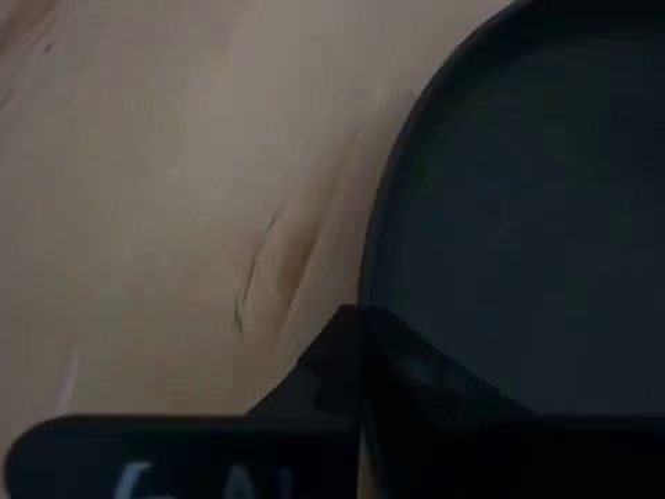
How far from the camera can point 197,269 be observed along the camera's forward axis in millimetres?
109

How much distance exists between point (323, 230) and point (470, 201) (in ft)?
0.150

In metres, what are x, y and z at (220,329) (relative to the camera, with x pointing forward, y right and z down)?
(0.110, -0.028, 0.020)

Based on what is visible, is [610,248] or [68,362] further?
[610,248]

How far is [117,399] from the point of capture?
0.096 meters

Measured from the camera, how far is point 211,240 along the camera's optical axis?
11.2cm

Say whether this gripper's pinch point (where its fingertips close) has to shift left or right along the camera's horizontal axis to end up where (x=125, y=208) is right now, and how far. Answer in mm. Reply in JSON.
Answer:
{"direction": "left", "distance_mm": 56}

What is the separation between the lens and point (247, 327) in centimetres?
11.3

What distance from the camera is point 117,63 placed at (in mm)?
108

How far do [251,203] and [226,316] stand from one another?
3.0 cm

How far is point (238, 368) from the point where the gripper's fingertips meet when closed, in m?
0.033

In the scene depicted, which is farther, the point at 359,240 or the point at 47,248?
the point at 359,240

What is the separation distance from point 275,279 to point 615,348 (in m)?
0.112

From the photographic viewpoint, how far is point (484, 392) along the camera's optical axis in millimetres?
66

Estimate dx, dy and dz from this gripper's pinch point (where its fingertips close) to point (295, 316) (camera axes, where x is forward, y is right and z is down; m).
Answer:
(0.010, -0.018, -0.002)

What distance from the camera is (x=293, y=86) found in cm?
13.1

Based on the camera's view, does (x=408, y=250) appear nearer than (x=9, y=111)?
No

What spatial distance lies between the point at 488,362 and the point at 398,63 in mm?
101

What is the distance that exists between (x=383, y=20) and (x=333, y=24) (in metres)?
0.021

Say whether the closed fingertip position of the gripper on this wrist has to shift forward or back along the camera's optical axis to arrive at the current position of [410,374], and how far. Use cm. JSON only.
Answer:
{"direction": "back", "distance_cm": 3.8}

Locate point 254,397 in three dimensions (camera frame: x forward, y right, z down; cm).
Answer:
(11.1, -2.0, 3.7)

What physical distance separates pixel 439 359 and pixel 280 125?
0.080 metres

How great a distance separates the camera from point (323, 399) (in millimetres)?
62

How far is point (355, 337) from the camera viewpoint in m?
0.086

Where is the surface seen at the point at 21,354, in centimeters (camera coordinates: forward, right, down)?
(8.9, -6.4, 2.1)
